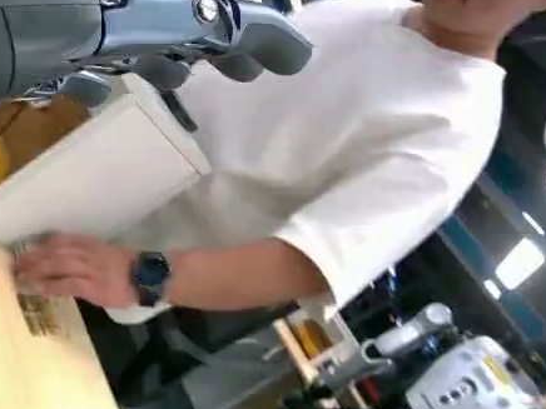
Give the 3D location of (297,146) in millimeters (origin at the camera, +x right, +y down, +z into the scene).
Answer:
(29, -76, 736)

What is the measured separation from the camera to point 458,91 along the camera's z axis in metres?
0.732

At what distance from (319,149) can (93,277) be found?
13.13 inches

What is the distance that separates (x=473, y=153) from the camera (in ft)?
2.395

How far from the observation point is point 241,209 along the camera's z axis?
0.752 m

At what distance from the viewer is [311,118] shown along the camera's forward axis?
0.739 m

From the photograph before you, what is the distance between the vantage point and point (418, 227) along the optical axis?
69.4 centimetres

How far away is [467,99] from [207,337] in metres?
0.859

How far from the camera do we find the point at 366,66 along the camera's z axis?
0.748m

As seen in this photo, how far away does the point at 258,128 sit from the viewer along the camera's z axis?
747mm

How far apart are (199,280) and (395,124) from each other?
1.028 feet

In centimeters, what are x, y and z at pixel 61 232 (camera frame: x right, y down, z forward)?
(-25.7, 3.4, 63.2)

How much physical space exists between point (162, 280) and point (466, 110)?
43.0cm

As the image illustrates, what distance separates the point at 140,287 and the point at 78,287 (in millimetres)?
72

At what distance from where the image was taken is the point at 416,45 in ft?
2.474

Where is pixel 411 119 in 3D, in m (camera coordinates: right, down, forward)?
(0.166, -0.106, 0.716)

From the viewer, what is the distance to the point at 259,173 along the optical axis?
0.734 meters

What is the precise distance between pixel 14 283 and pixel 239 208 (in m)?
0.312
